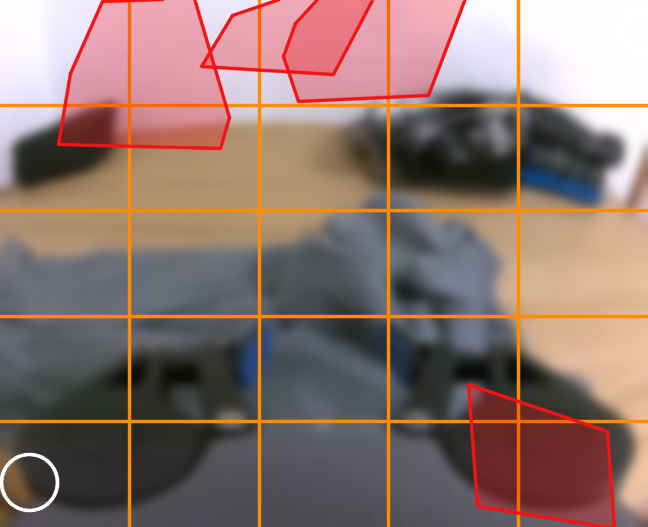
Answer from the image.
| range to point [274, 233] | 0.402 meters |
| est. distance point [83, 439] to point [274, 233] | 0.366 meters |
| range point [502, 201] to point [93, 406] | 0.568 meters |
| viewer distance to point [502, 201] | 0.473 meters |
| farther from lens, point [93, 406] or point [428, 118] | point [428, 118] |
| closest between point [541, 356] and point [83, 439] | point [83, 439] |
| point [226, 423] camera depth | 0.059 meters |
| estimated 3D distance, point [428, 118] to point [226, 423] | 0.458 meters |
